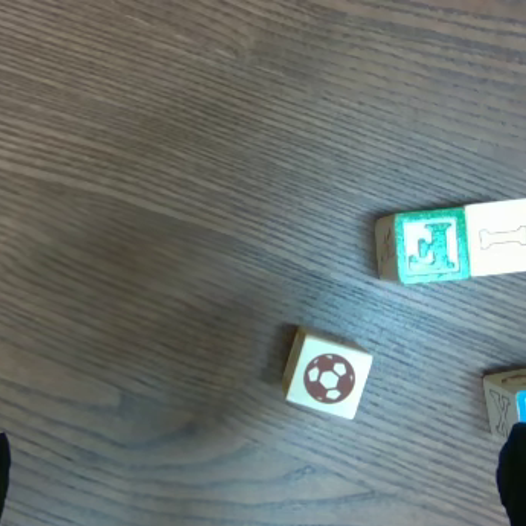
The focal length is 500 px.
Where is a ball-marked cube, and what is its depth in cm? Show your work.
Pixel: (327, 374)
Endpoints: (288, 362), (364, 385)
Apparent size = sqrt((364 - 288)**2 + (385 - 362)**2) = 79 px
Physical size ~ 3.3 cm
Depth = focal length * physical size / apparent size = 500 * 3.3 / 79 = 20.9 cm
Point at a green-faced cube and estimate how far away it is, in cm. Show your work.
Pixel: (421, 237)
Endpoints: (419, 212), (424, 281)
Apparent size = sqrt((424 - 419)**2 + (281 - 212)**2) = 69 px
Physical size ~ 2.9 cm
Depth = focal length * physical size / apparent size = 500 * 2.9 / 69 = 21.0 cm
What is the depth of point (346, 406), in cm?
21.0
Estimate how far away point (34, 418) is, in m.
0.25
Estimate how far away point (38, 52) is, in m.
0.24
